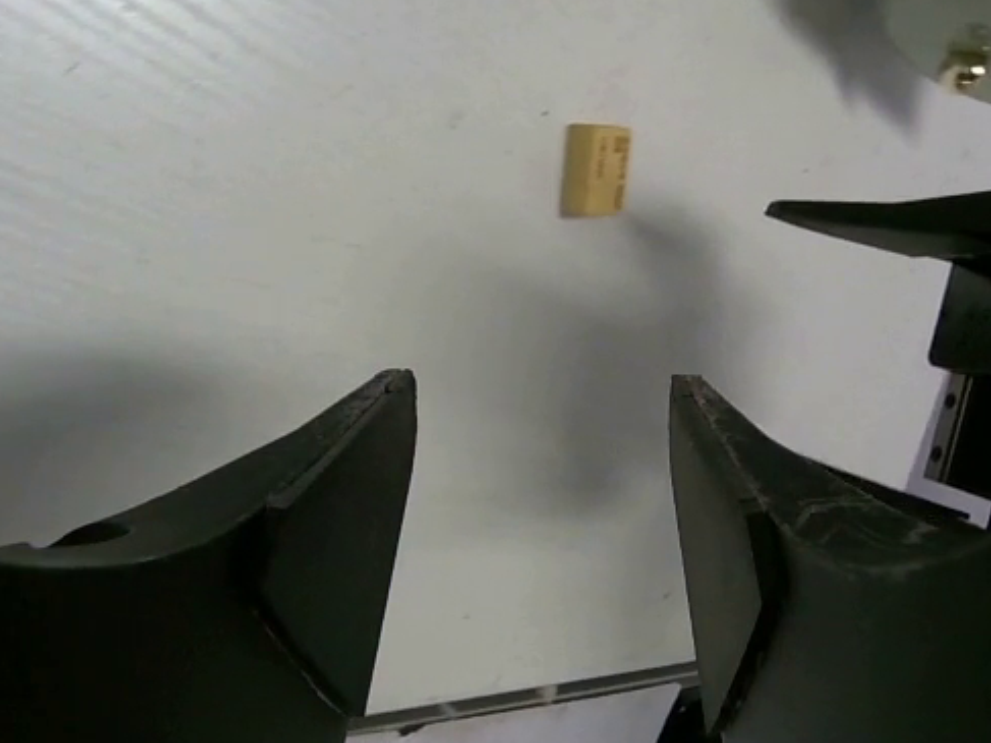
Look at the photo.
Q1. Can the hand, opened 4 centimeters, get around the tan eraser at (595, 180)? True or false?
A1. True.

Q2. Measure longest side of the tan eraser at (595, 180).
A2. 3.2 centimeters.

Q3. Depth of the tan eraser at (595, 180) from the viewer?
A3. 28.6 centimeters.

